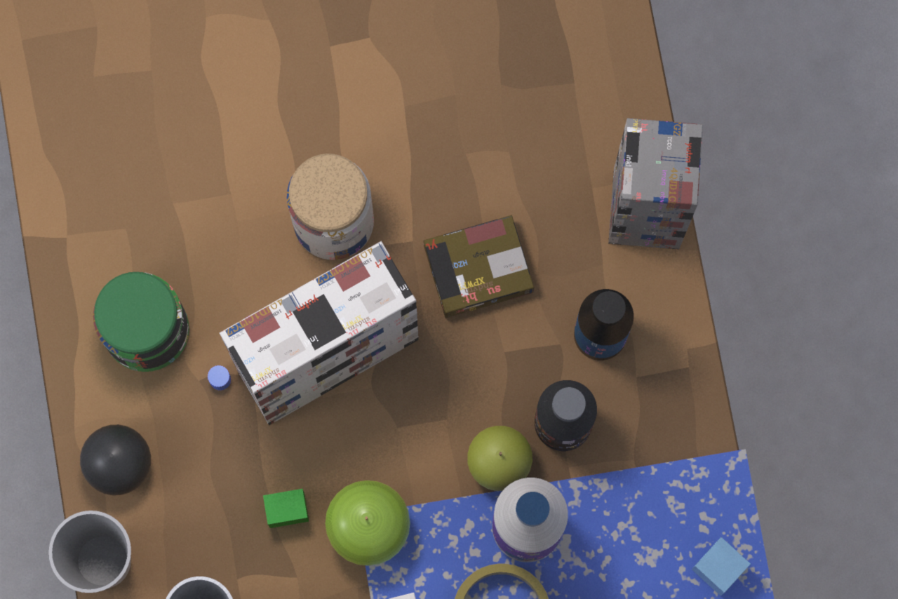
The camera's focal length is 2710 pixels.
<question>The spot at (124, 430) is how far from the bottle at pixel (529, 520)?</question>
<answer>Around 0.40 m.</answer>
<question>From this vantage point, how far off is the jar at pixel (330, 206)?</question>
<answer>Around 2.50 m.</answer>
<question>What's the as-the-crow-flies distance from the cube at pixel (720, 566) to the box at pixel (655, 183)?</question>
<answer>Around 0.37 m.</answer>
<question>What's the distance to the box at pixel (655, 183) from the camera position?</question>
<answer>Around 2.44 m.</answer>
<question>Depth of the bottle at pixel (529, 520) from the viewer?</question>
<answer>Around 2.41 m.</answer>
